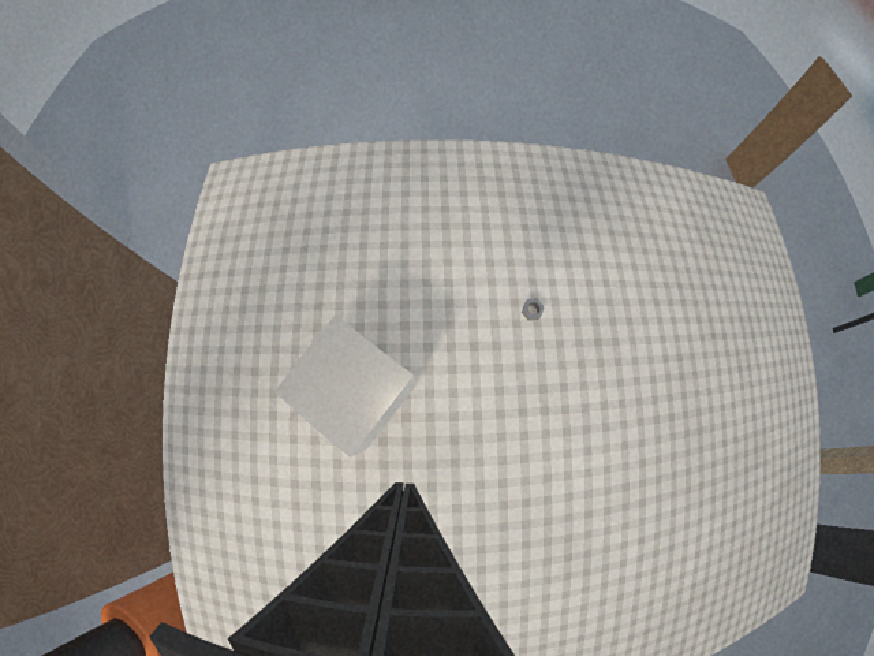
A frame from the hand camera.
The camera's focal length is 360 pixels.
Input: How far are the tips of the gripper jaws from the nut? Don't use digits.
Output: twenty-one centimetres
Input: Operator question: how far should I jog the arm left/right and up/down to center on the block? Don't use digits.
Output: four centimetres to the left, two centimetres up
Input: Which way is point column 512, row 338 from the gripper, left or right?
Output: right
Input: How big is the sideways gap from the hand to point column 533, row 358, and which way? Don't use digits.
Output: nine centimetres to the right
